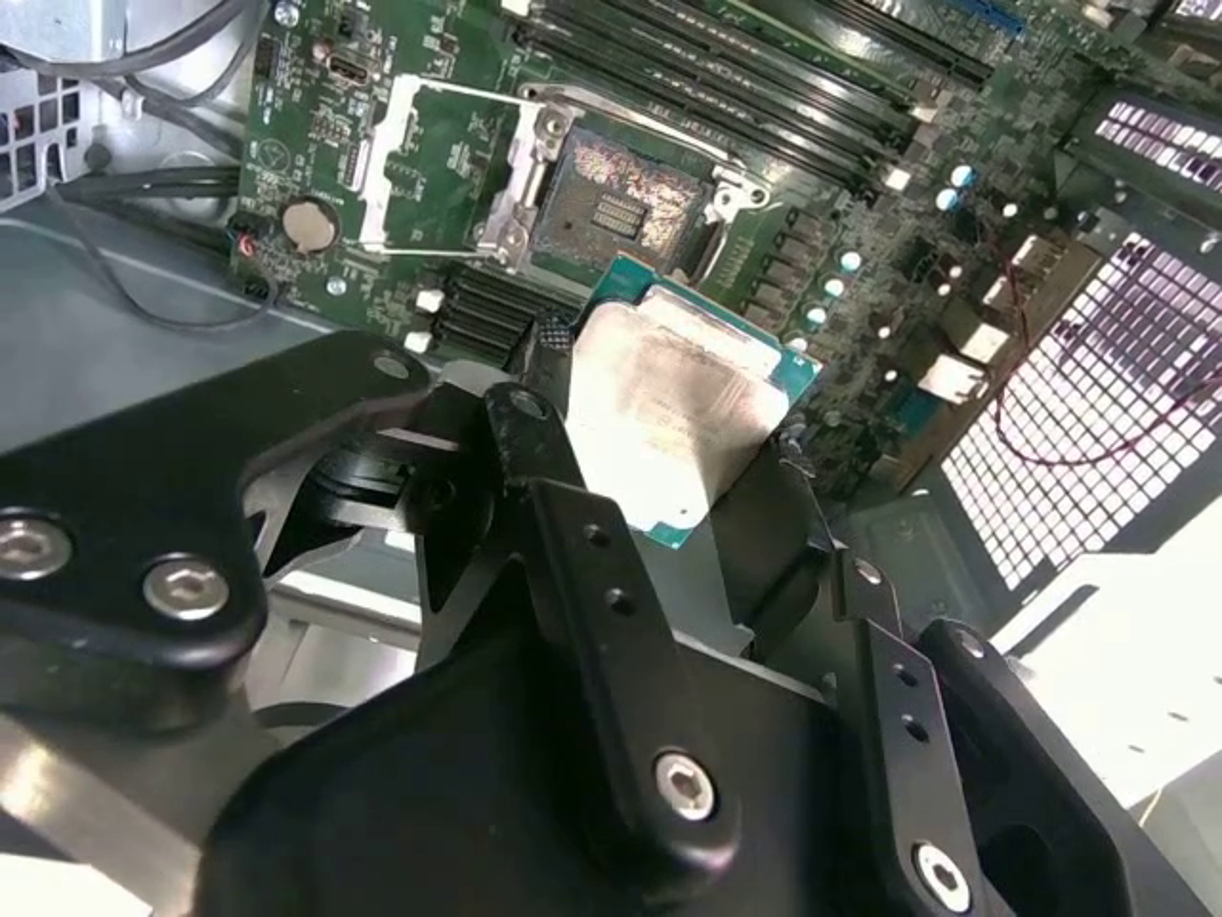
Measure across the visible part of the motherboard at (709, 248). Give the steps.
True size ≈ 31.5 cm
Edges: (235, 248), (1054, 248)
Apparent size = 1054 - 235 = 819 px
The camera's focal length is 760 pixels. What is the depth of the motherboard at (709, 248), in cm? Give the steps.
Depth = focal length × true size / apparent size = 760 × 31.5 / 819 = 29.2 cm
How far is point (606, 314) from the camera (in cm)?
13.9
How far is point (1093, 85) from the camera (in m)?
0.268
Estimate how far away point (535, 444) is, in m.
0.102
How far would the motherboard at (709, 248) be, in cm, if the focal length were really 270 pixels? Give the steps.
Depth = focal length × true size / apparent size = 270 × 31.5 / 819 = 10.4 cm
